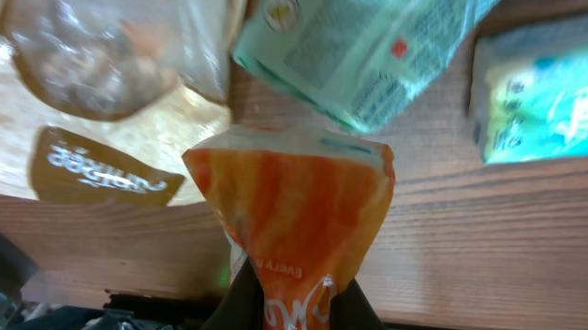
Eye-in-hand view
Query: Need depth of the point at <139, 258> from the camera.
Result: Maybe 325 millimeters.
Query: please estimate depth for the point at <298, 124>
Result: Approximately 174 millimeters.
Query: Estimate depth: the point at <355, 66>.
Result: The camera is 117 millimeters from the point at <355, 66>.
